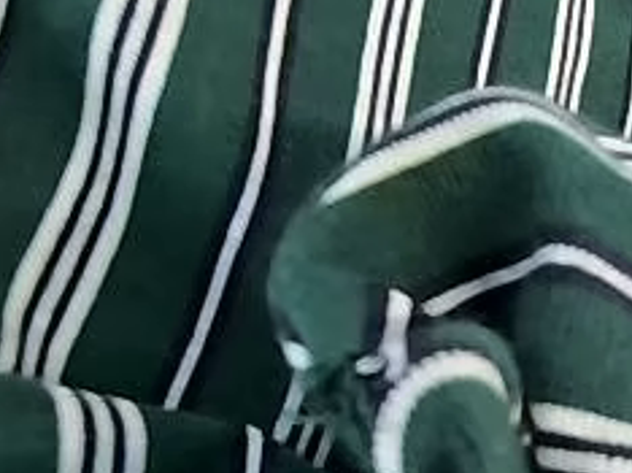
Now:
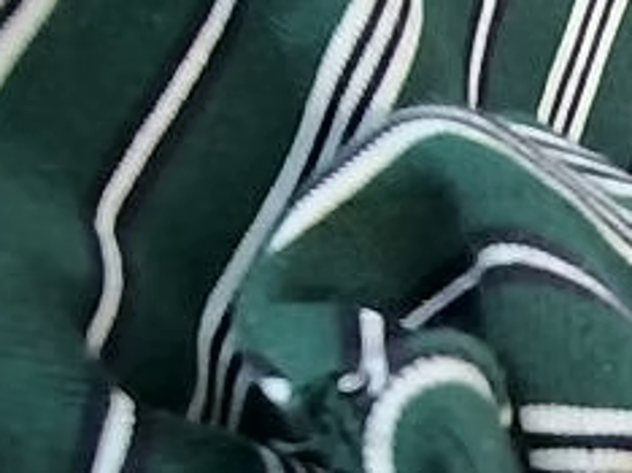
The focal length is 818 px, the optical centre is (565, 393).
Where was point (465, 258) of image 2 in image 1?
moved
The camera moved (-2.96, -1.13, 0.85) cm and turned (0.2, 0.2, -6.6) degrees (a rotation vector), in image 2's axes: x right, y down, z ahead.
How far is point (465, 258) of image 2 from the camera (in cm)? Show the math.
Match in image 1: it moved, so can't triangulate
Estimated depth ≈ 8.2 cm
